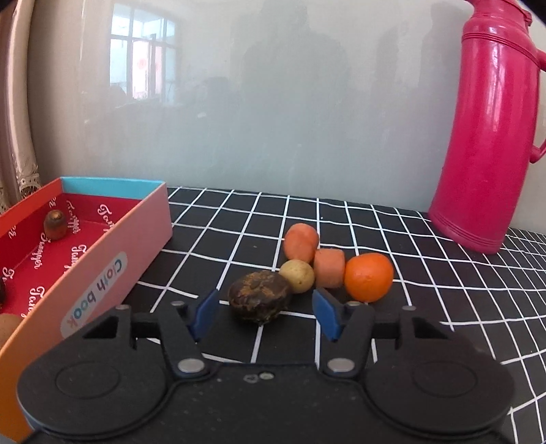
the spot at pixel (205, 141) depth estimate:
362mm
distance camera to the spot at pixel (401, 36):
236mm
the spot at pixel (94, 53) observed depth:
290mm
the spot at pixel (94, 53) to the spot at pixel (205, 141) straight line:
296mm
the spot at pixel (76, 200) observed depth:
243mm
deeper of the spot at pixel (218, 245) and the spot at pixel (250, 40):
the spot at pixel (250, 40)
